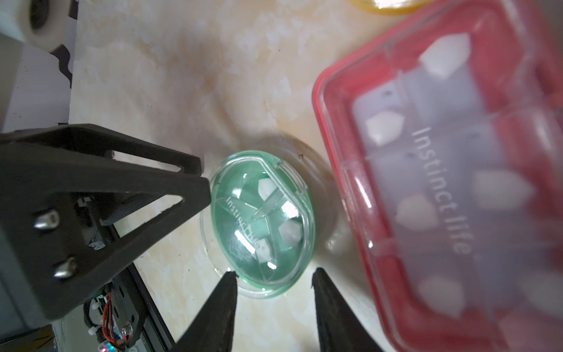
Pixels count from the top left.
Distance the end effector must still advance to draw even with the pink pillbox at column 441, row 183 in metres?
0.009

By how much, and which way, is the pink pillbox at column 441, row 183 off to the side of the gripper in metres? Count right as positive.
0.068

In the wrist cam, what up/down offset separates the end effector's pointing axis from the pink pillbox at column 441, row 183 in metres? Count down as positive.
-0.048

